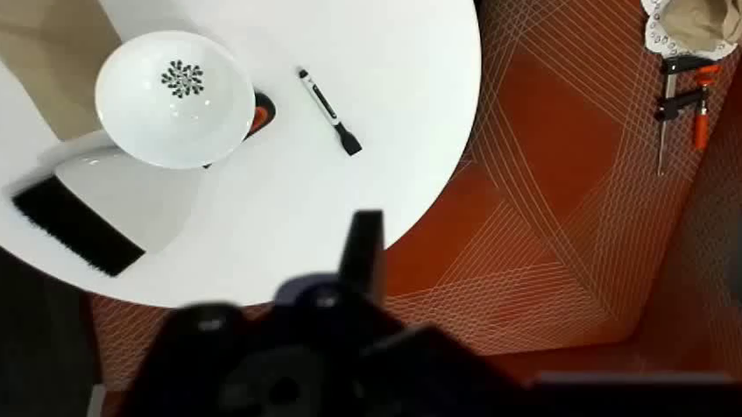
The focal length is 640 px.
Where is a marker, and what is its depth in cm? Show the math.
Position in the image: (349, 140)
Opposite edges: (300, 68), (356, 153)
Size in the image = √((356 − 300)² + (153 − 68)²) = 102 px
True size ≈ 12.7 cm
Depth = focal length × true size ÷ size in the image = 640 × 12.7 ÷ 102 = 79.7 cm
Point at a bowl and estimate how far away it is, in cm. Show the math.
Position in the image: (173, 90)
Opposite edges: (175, 31), (175, 168)
Size in the image = 168 − 31 = 137 px
True size ≈ 14.3 cm
Depth = focal length × true size ÷ size in the image = 640 × 14.3 ÷ 137 = 66.8 cm
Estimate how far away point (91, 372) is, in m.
1.71
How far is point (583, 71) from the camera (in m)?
1.16
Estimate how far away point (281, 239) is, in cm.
83.4
